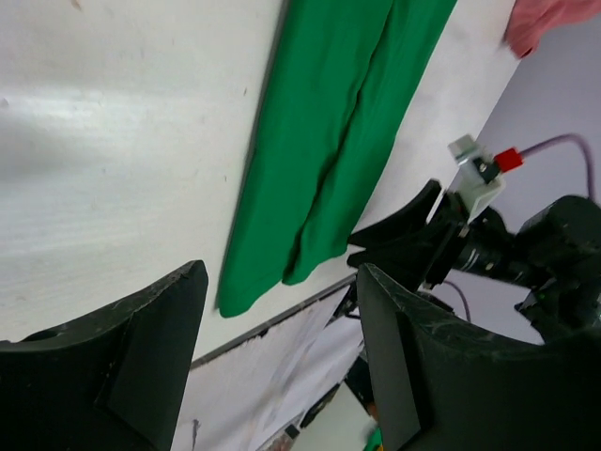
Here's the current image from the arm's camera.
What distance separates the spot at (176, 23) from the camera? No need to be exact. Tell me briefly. About 0.16m from the camera.
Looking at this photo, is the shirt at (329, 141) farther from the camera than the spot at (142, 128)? Yes
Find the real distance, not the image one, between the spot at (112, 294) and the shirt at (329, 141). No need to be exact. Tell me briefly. 0.19m
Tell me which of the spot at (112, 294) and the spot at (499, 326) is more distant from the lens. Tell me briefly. Probably the spot at (499, 326).
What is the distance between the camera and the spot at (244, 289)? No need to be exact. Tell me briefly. Looks like 0.32m.
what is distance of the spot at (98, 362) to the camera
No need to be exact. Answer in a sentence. The camera is 0.07m from the spot at (98, 362).
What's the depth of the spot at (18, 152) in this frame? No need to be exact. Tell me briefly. About 0.14m.
